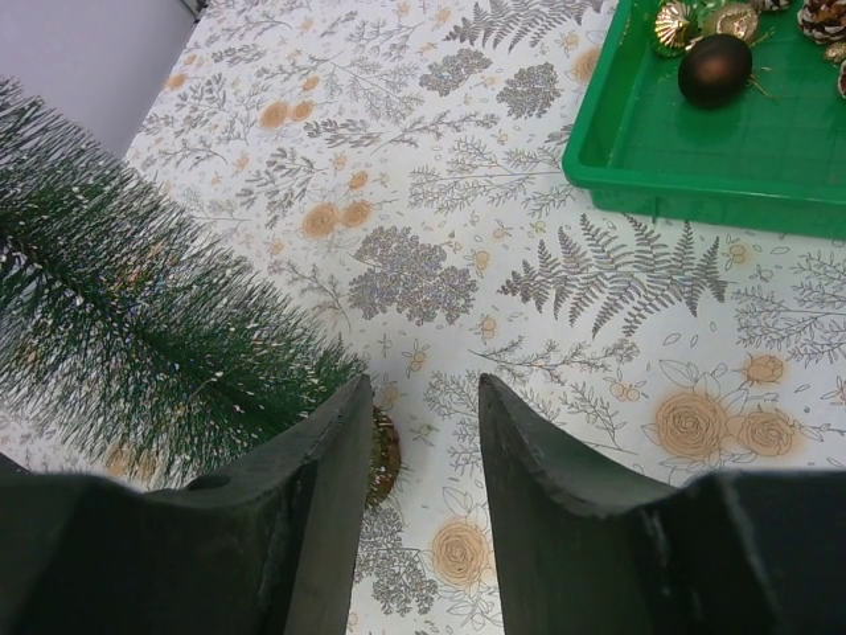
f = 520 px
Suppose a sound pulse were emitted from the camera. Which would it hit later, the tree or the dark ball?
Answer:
the dark ball
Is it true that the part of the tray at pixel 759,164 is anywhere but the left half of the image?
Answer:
yes
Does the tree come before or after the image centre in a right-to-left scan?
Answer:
after
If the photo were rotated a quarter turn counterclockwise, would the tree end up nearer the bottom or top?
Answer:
bottom
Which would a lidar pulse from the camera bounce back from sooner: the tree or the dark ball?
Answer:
the tree
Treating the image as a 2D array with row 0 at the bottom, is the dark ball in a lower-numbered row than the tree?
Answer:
no
